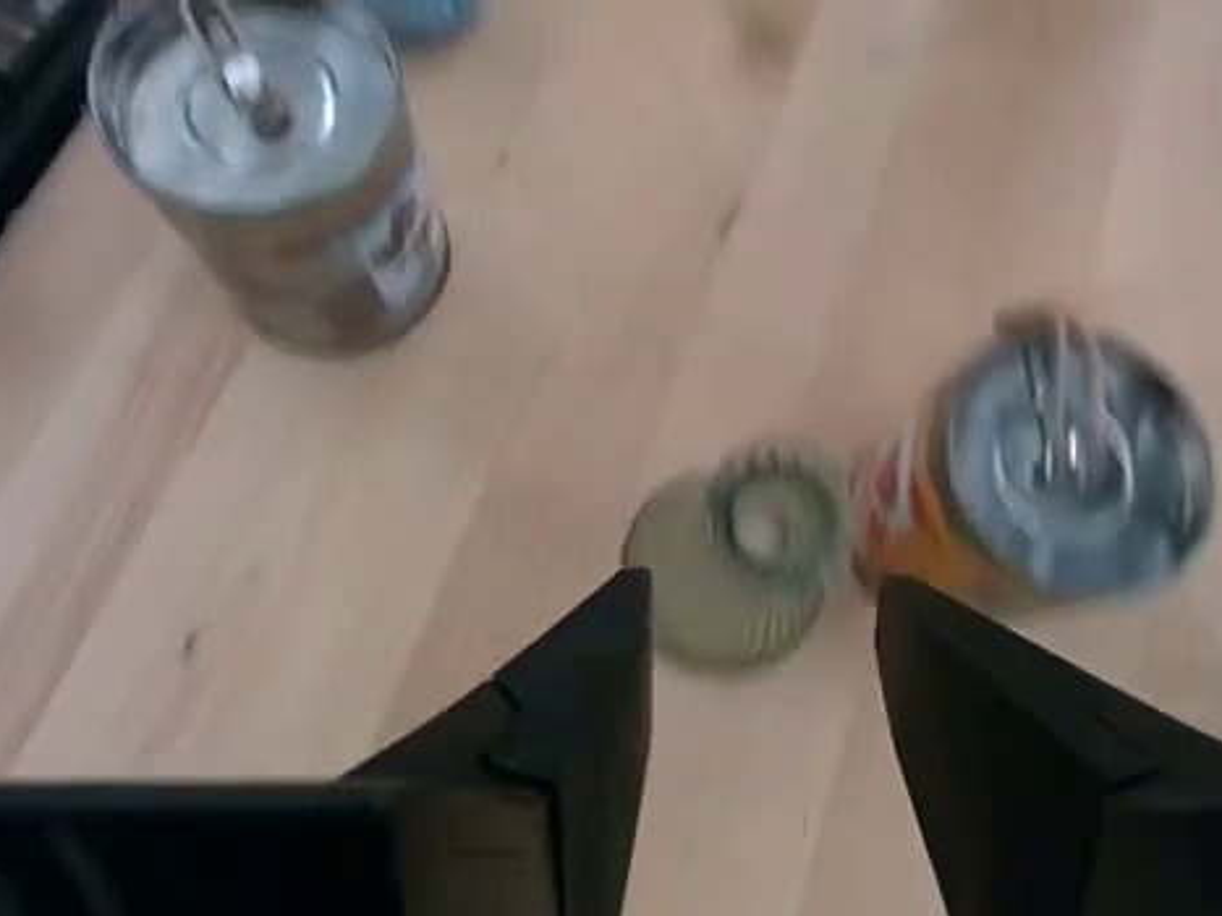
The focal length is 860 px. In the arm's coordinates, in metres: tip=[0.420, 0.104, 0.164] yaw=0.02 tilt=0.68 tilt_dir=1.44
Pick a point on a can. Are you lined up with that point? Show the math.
Can: at (247, 103)
Where the gripper would land if lowered vertically: (662, 693)
Offset right in the picture ≈ -0.114 m
Offset up in the picture ≈ 0.137 m
Picture right, in the arm's axes = (cos(yaw), sin(yaw)) = (cos(0.02), sin(0.02)) = (1.000, 0.020)
Picture up, in the arm's axes = (-sin(yaw), cos(yaw)) = (-0.020, 1.000)
Move = offset right * picture right + offset up * picture up = -0.114 * (1.000, 0.020) + 0.137 * (-0.020, 1.000) = (-0.117, 0.135) m
Target = tip + move = (0.420, 0.104) + (-0.117, 0.135) = (0.303, 0.239) m
Length of the move = sqrt((-0.117)^2 + 0.135^2) = 0.179 m
Lined up (within 0.02 m)? 0.179 >= 0.02, so no
